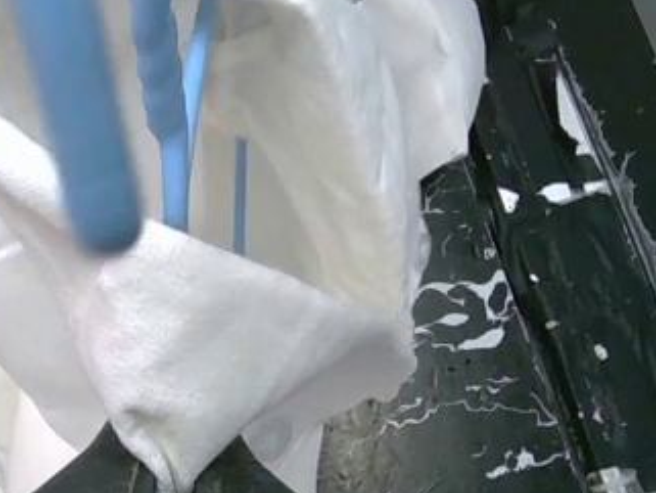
Is the separation between the point at (379, 148) and the camera under 7.2 cm? Reply YES or NO.
NO
Find which of the point at (399, 76) and the point at (225, 307) lies farther from the camera.
point at (399, 76)
From where this photo was taken, how far away is the point at (495, 84)? I need it in centimeters. Leave out the unit.
48.7
What's the distance from my viewpoint to the point at (23, 185)? I need it in centimeters. Leave out the unit.
9.7
How far from the camera would you say the point at (336, 477) is? I need it in centimeters. Leave out the unit.
39.6
Where along the depth axis is the point at (567, 234), counting from the camera? I need it in centimeters. Leave out the unit.
46.5
Distance of the point at (567, 234) relative to the point at (495, 84)? I need it in centimeters. Leave out the unit.
9.4
